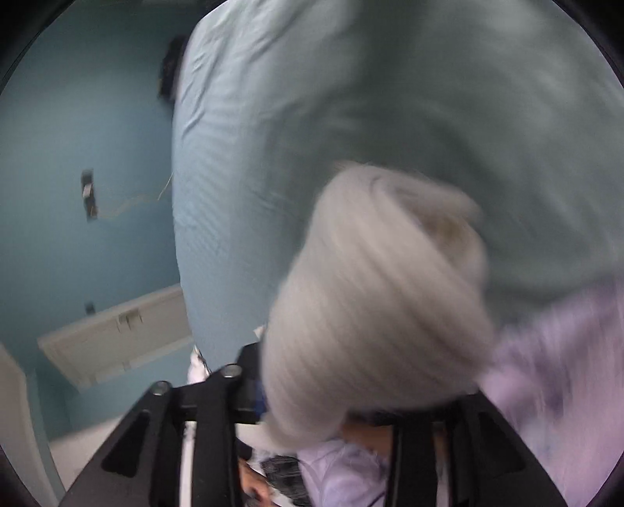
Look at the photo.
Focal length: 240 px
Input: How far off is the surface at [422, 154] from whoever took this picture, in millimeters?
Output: Roughly 197 millimeters.
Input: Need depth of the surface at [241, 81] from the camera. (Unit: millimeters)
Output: 345 millimeters, roughly.
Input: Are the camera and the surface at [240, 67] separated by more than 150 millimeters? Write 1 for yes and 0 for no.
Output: 1
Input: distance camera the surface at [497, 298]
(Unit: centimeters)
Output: That's 18.5 centimeters.
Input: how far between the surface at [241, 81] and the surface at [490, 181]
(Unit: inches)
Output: They're about 17.4 inches apart.
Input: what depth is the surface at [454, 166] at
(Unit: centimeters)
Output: I'd say 17.9 centimeters.
